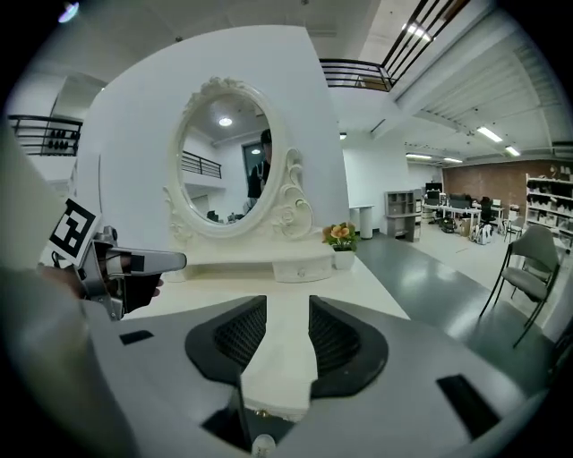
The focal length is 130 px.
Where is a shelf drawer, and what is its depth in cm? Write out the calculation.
Position in the image: (300, 266)
Edge pixels: (274, 273), (333, 267)
Apparent span = √((333 − 274)² + (273 − 267)²) = 59 px
Real span ≈ 17.2 cm
Distance = focal length × real span ÷ apparent span = 130 × 17.2 ÷ 59 = 37.9 cm
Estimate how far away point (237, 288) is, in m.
0.389
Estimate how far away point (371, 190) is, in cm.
288.6
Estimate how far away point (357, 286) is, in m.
0.314
